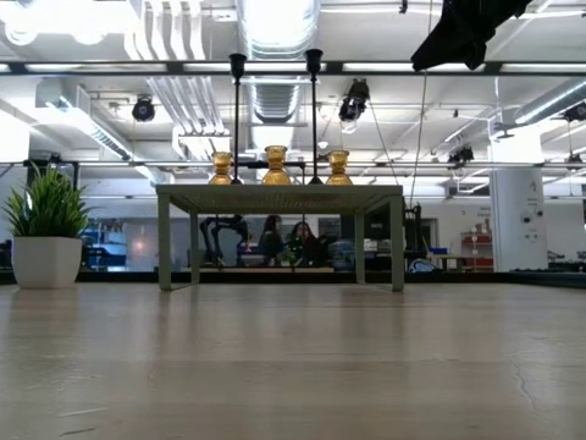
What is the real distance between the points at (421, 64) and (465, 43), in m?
0.062
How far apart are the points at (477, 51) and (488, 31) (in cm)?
6.4
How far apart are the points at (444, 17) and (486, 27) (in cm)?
5.9
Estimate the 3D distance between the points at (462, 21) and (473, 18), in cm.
1.2
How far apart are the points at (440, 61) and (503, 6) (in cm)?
9.1
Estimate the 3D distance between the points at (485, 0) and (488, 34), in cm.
10.0
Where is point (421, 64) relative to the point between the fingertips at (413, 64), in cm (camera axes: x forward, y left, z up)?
0.4, -1.4, 0.2
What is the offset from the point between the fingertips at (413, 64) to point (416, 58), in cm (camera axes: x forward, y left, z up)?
-1.6, 0.1, 0.2
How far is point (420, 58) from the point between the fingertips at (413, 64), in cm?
1.9
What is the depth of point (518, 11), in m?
0.515
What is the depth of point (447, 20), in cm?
51.6
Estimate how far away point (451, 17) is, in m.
0.513
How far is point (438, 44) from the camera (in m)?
0.521
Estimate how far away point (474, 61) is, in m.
0.577
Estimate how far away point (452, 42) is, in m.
0.510
